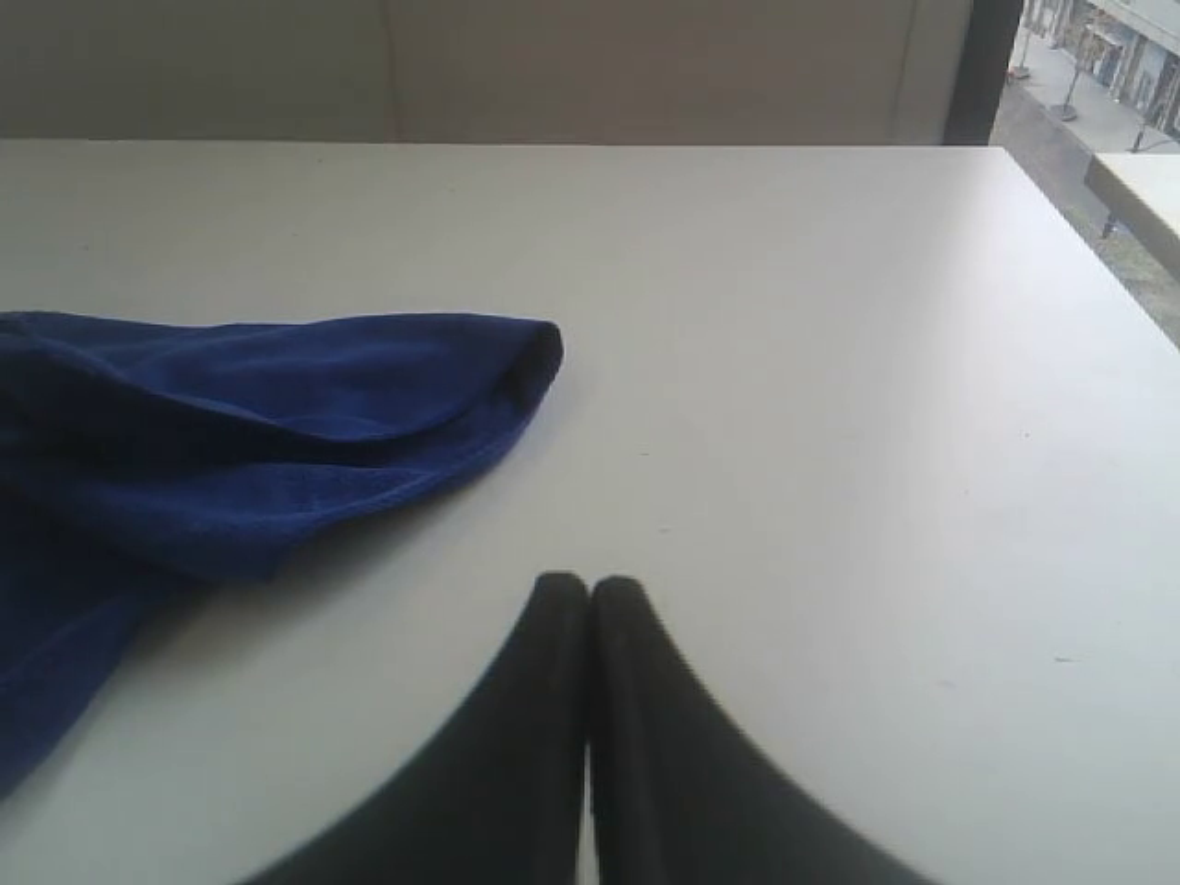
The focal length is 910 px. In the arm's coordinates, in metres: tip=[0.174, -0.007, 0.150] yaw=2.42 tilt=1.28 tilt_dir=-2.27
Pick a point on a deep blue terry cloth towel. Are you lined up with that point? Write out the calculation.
Deep blue terry cloth towel: at (174, 456)
Where the gripper would land if lowered vertically: below the image
Error right in the image: about -0.165 m
Error up in the image: about 0.198 m
Image right, in the arm's axes = (cos(yaw), sin(yaw)) = (cos(2.42), sin(2.42)) = (-0.751, 0.661)
Image up, in the arm's axes = (-sin(yaw), cos(yaw)) = (-0.661, -0.751)
Move = error right * image right + error up * image up = -0.165 * (-0.751, 0.661) + 0.198 * (-0.661, -0.751) = (-0.007, -0.258) m
New position = tip + move = (0.174, -0.007) + (-0.007, -0.258) = (0.167, -0.265) m
Length of the move = sqrt((-0.007)^2 + (-0.258)^2) = 0.258 m
Lined up (within 0.02 m)? 0.258 >= 0.02, so no
